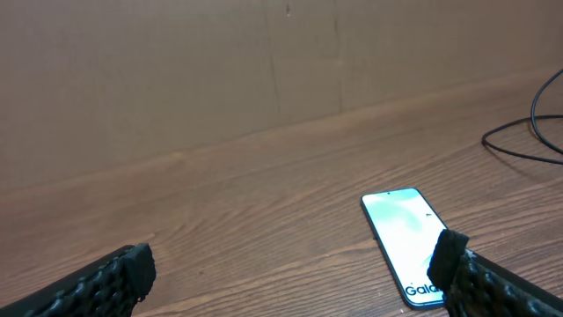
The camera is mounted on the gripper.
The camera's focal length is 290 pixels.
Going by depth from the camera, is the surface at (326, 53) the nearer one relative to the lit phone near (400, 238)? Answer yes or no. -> No
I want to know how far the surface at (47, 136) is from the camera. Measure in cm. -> Its depth is about 51.3 cm.
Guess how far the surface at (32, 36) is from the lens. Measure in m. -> Around 0.452 m.
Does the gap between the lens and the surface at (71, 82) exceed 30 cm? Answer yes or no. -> Yes
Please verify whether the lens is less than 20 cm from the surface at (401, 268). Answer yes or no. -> No
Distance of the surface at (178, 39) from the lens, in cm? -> Close to 50.8 cm.
